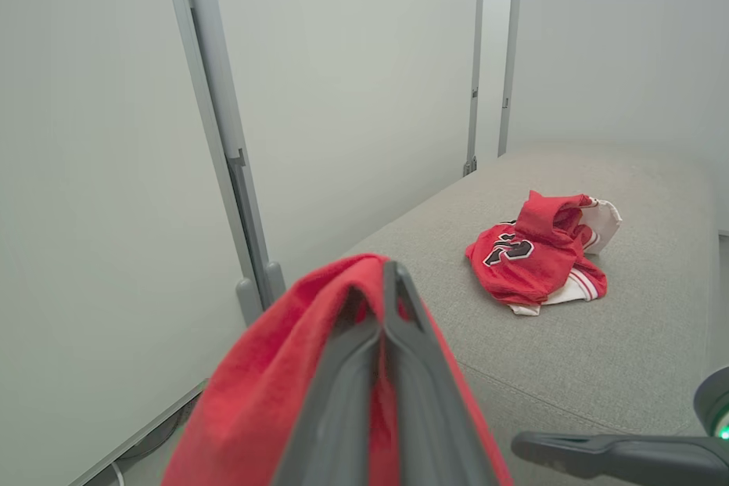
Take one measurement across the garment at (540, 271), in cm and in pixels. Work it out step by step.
True span: about 14.4 cm
Opposite edges: (538, 313), (545, 197)
Span in pixels = sqrt((545 - 538)^2 + (313 - 197)^2) = 116 px
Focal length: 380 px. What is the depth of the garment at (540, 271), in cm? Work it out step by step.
Depth = focal length * true span / span in pixels = 380 * 14.4 / 116 = 47.2 cm
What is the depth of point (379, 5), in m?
0.945
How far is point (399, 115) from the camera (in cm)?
113.6
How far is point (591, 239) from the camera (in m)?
0.529
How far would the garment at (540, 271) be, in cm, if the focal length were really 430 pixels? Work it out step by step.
Depth = focal length * true span / span in pixels = 430 * 14.4 / 116 = 53.4 cm
